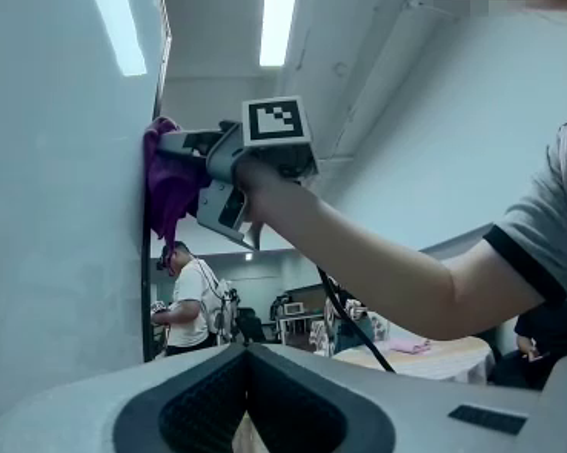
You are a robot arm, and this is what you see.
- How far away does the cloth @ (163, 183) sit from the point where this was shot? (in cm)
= 24.4
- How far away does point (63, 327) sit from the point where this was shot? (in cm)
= 9.0
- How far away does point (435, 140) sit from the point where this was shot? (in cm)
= 198.1
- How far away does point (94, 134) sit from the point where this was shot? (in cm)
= 13.5
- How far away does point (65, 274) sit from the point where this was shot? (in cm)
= 9.9
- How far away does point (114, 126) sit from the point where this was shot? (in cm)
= 16.8
